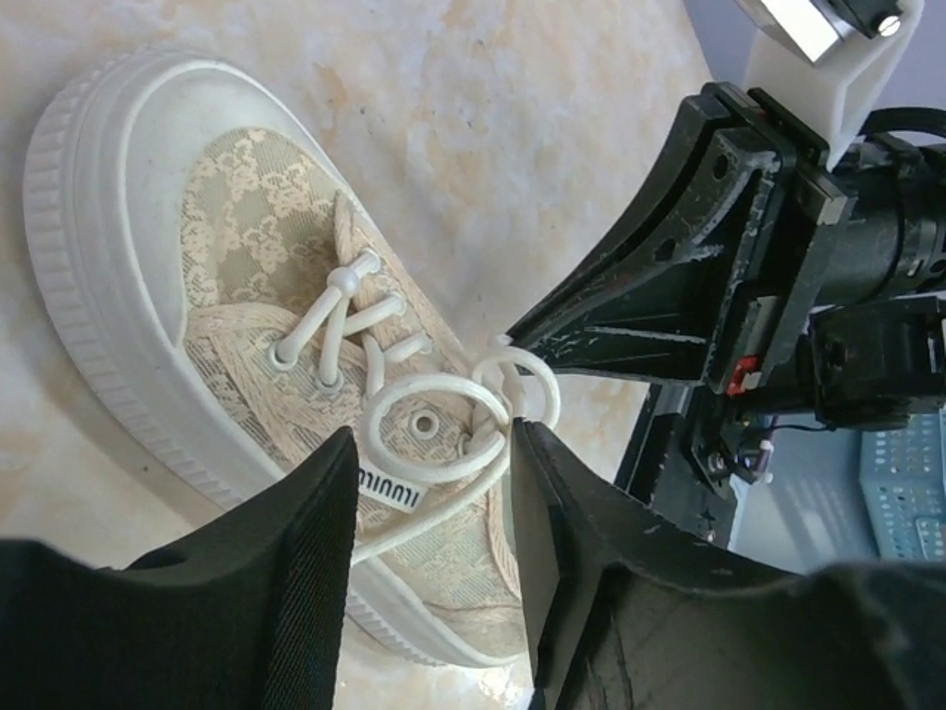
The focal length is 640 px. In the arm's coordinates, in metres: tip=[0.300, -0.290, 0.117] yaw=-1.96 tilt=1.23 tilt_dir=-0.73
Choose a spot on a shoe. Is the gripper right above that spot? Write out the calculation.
Shoe: at (254, 333)
Going straight down, the gripper lands at: (239, 457)
Gap right in the image ≈ -0.023 m (measured in the arm's xy plane; from this camera angle, the point appears right of the landing spot)
Gap up in the image ≈ 0.030 m
Image right, in the arm's axes = (cos(yaw), sin(yaw)) = (cos(-1.96), sin(-1.96)) = (-0.379, -0.925)
Image up, in the arm's axes = (-sin(yaw), cos(yaw)) = (0.925, -0.379)
Move = gap right × image right + gap up × image up = -0.023 × (-0.379, -0.925) + 0.030 × (0.925, -0.379) = (0.036, 0.010) m
Target = tip + move = (0.300, -0.290) + (0.036, 0.010) = (0.336, -0.280) m
Distance to move = √(0.036² + 0.010²) = 0.037 m
Lined up (within 0.02 m)? 0.037 ≥ 0.02, so no
